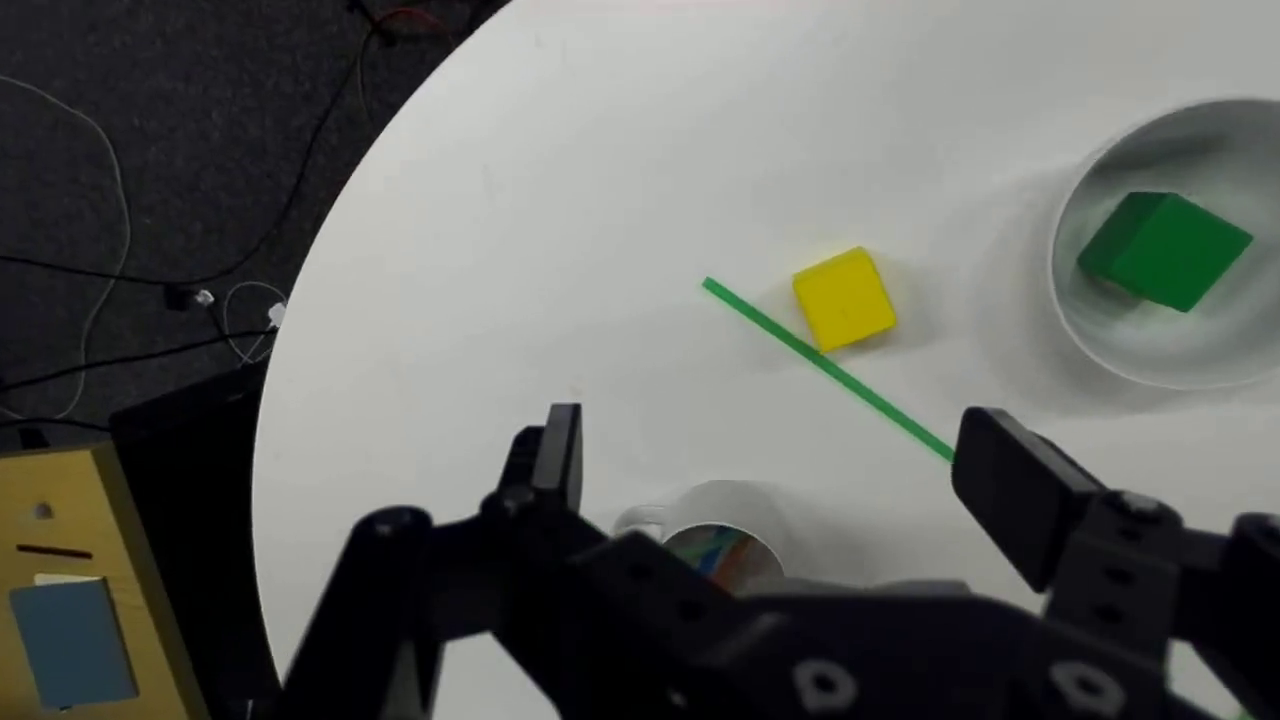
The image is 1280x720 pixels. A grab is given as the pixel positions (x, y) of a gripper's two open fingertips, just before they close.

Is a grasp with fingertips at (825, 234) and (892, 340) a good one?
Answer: Yes

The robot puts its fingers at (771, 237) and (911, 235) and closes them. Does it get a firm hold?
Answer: No

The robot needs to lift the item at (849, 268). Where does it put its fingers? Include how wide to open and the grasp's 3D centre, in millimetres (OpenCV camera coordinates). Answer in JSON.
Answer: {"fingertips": [[791, 317], [894, 273]], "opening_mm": 70, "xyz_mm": [128, -44, 474]}

